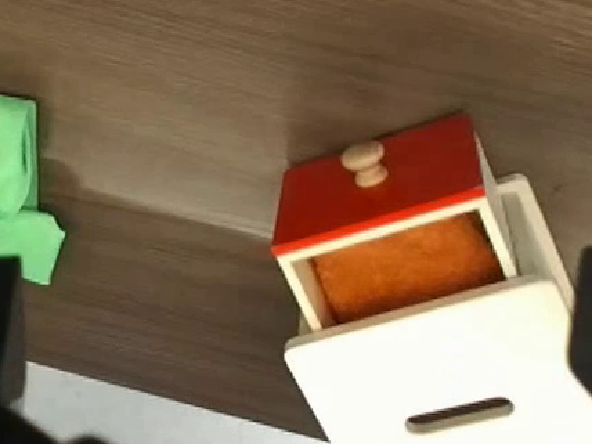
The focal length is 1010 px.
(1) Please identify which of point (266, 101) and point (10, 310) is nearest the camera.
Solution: Point (10, 310) sits closer.
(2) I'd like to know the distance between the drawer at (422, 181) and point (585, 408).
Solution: Somewhere around 14.8 cm.
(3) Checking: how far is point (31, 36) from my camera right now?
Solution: Depth: 60.9 cm.
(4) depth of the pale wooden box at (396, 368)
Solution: The camera is 56.2 cm from the pale wooden box at (396, 368).
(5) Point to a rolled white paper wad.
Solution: I don't see any rolled white paper wad in this image.
